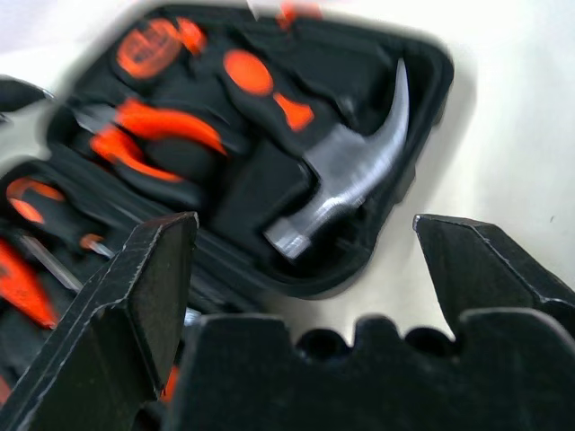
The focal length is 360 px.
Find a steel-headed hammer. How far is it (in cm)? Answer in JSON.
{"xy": [346, 185], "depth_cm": 15.0}
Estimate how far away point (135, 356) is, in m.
0.062
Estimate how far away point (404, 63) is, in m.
0.165
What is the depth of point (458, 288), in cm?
8.1
